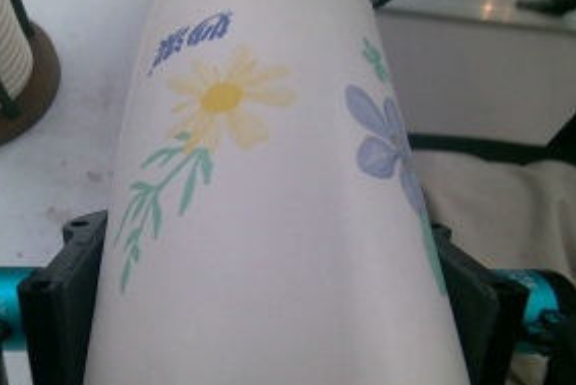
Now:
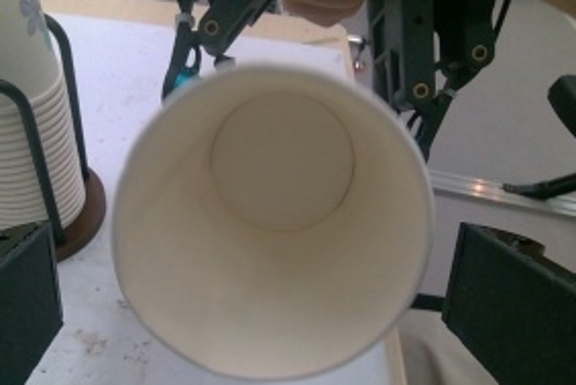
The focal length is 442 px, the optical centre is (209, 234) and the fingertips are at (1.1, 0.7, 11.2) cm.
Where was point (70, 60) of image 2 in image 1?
out of view
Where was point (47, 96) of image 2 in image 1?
out of view
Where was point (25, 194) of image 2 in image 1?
out of view
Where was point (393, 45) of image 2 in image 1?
out of view
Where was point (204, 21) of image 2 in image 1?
out of view
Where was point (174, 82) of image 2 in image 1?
out of view
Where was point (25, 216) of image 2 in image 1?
out of view
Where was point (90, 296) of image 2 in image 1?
[57, 171]
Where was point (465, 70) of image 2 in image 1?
out of view
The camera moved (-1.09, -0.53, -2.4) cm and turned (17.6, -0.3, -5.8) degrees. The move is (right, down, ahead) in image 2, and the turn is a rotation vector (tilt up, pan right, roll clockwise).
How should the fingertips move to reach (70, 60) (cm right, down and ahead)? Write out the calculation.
Same point in image 1: out of view, so can't triangulate
Estimated depth ≈ 26.0 cm
Right of the camera = (x - centre x) · depth / focal length = (70 - 209) · 26.0 / 442 = -8.2 cm
Down from the camera = (y - centre y) · depth / focal length = (60 - 234) · 26.0 / 442 = -10.2 cm
From the fingertips = (right, down, depth) - fingertips = (-8.2, -10.2, 26.0) - (1.1, 0.7, 11.2) = (-9.3, -10.9, 14.8) cm
Between the fingers? no
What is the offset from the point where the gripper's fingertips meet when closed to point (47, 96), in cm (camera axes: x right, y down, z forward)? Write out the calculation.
Same point in image 1: out of view, so can't triangulate
Estimated depth ≈ 23.2 cm
Right of the camera = (x - centre x) · depth / focal length = (47 - 209) · 23.2 / 442 = -8.5 cm
Down from the camera = (y - centre y) · depth / focal length = (96 - 234) · 23.2 / 442 = -7.2 cm
From the fingertips = (right, down, depth) - fingertips = (-8.5, -7.2, 23.2) - (1.1, 0.7, 11.2) = (-9.6, -7.9, 12.0) cm
Between the fingers? no
